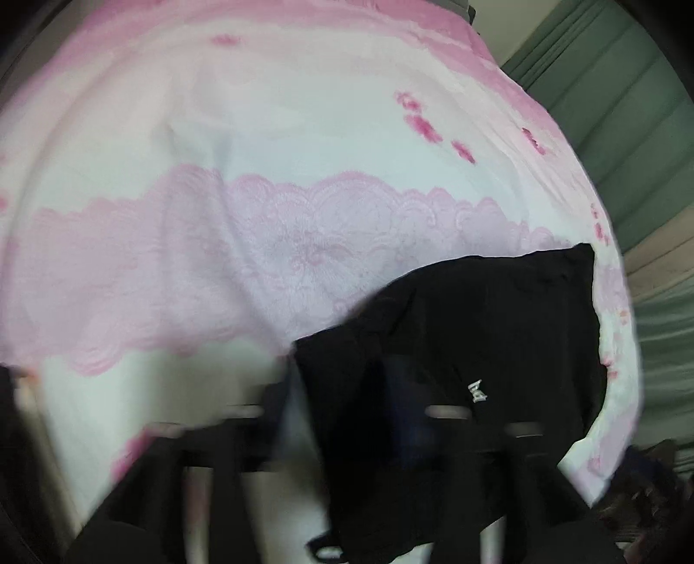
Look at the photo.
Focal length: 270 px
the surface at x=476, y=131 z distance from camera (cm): 26.8
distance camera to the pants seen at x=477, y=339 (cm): 18.0
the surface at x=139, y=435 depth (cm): 10.7
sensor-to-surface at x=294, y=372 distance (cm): 14.0
